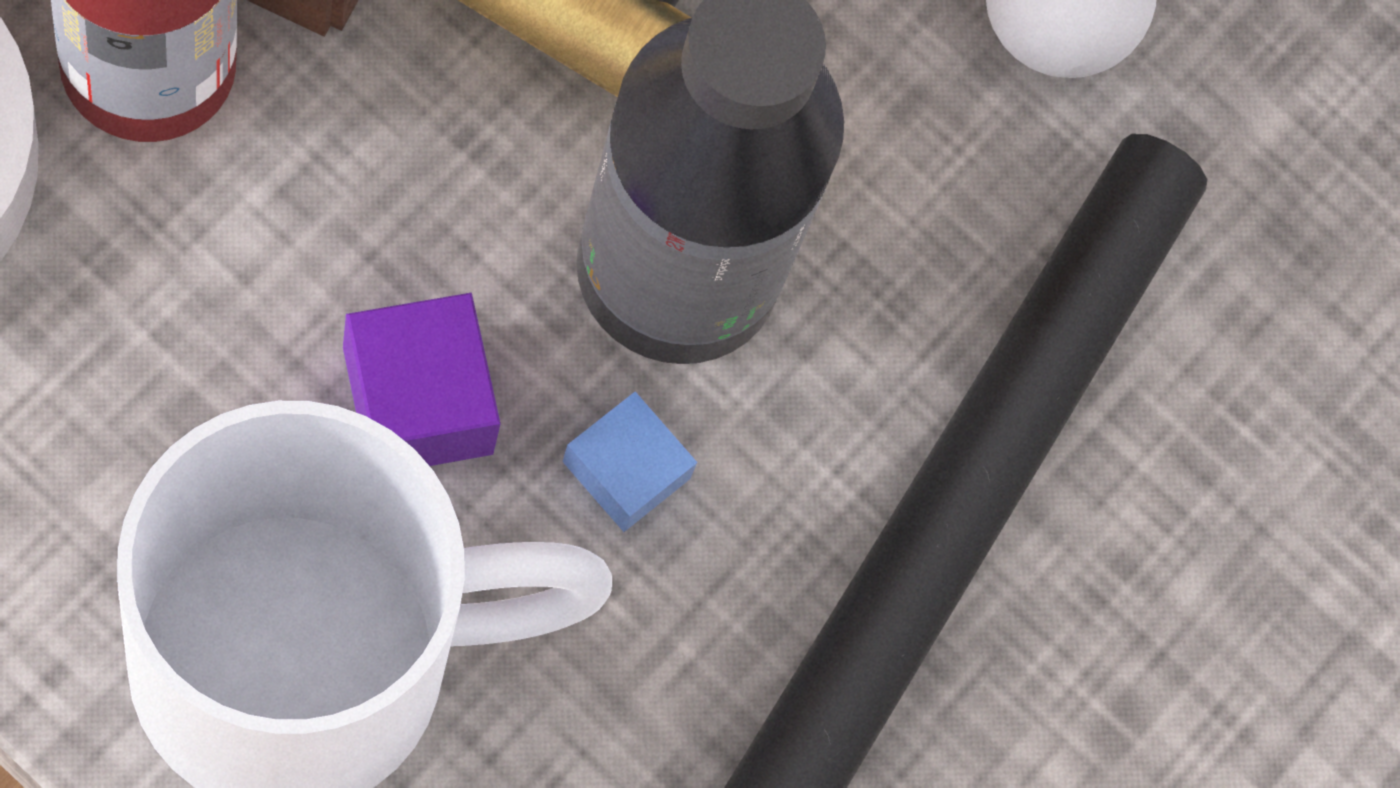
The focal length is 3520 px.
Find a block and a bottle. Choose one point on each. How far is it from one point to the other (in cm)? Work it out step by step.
Block: at (629, 461), depth ~ 85.8 cm
Bottle: at (710, 178), depth ~ 78.2 cm
Offset in the image plane ~ 6.7 cm
Depth offset = 85.8 - 78.2 = 7.6 cm
Straight-line distance = sqrt(offset in the image plane**2 + depth offset**2) = sqrt(6.7**2 + 7.6**2) = 10.1 cm
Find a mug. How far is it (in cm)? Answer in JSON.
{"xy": [312, 598], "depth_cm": 84.8}
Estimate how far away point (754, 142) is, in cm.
77.3
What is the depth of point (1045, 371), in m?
0.867
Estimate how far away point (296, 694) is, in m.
0.840
